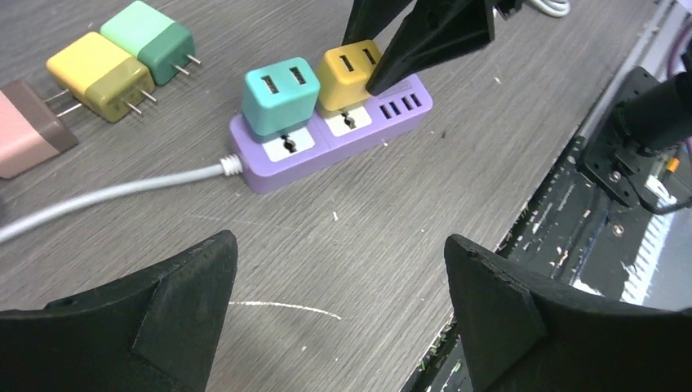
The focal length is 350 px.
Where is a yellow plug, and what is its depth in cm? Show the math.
Location: (95, 69)
Edge pixels: (83, 103), (124, 51)
Size in pixels = √((124 - 83)² + (103 - 51)²) = 66 px
True size ≈ 4.3 cm
Distance from the camera = focal length × true size / size in pixels = 350 × 4.3 / 66 = 22.8 cm
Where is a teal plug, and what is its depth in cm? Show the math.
Location: (281, 85)
Edge pixels: (242, 111), (319, 84)
Size in pixels = √((319 - 242)² + (111 - 84)²) = 82 px
True size ≈ 4.9 cm
Distance from the camera = focal length × true size / size in pixels = 350 × 4.9 / 82 = 20.9 cm
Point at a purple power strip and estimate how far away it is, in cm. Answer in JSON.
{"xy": [280, 161], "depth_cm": 23.1}
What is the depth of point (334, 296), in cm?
24.4
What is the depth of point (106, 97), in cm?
22.1
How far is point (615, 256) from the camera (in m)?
0.32
